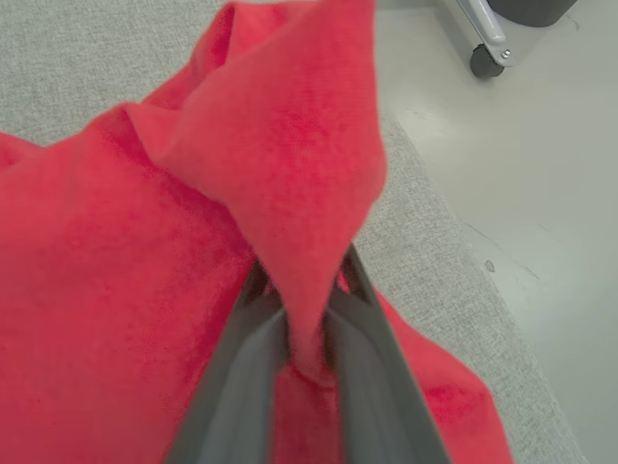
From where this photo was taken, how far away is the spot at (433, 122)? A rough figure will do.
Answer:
82 centimeters
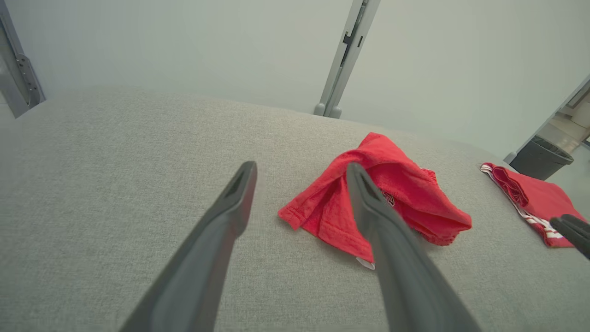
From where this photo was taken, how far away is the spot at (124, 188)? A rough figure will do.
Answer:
25 centimeters
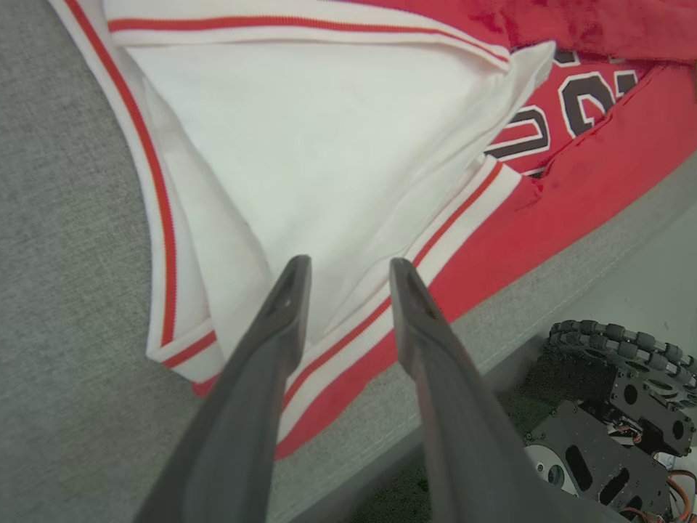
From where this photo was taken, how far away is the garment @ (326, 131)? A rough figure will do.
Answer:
13 centimeters
